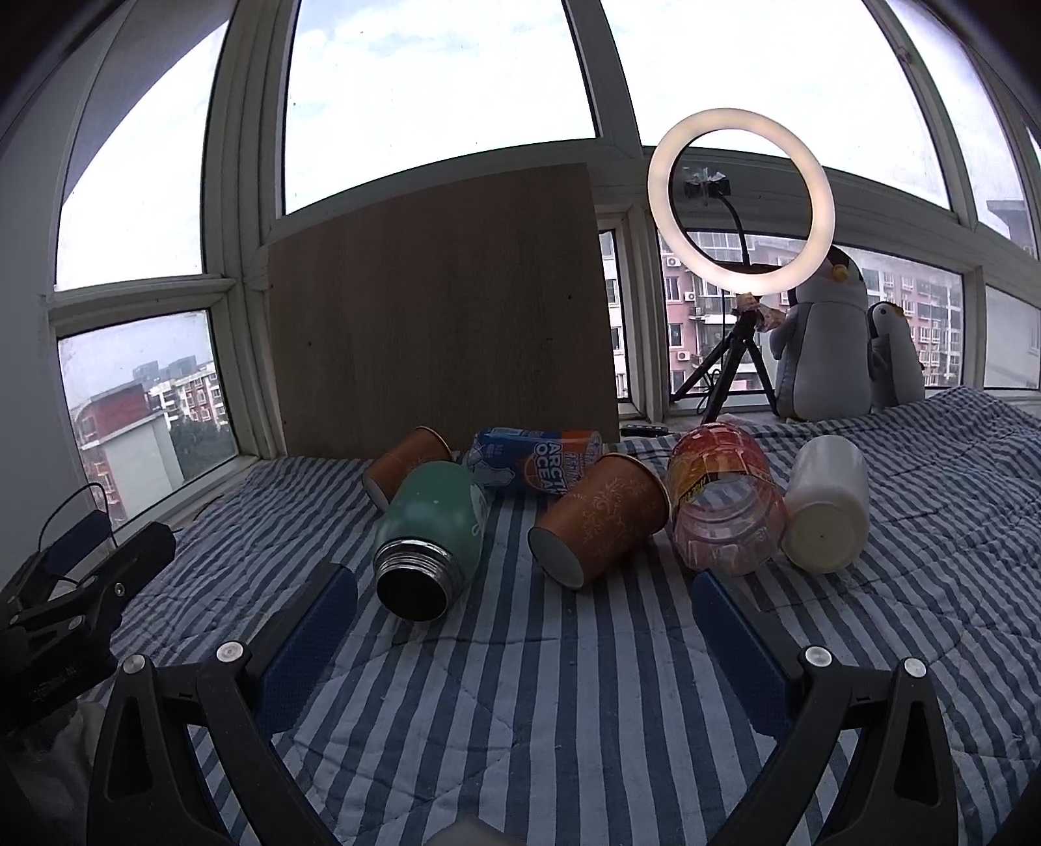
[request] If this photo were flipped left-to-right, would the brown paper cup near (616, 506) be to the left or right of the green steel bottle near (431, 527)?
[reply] left
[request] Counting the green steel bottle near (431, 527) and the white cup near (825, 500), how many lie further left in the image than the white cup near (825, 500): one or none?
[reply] one
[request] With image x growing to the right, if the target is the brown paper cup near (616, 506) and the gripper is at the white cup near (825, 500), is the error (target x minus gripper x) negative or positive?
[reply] negative
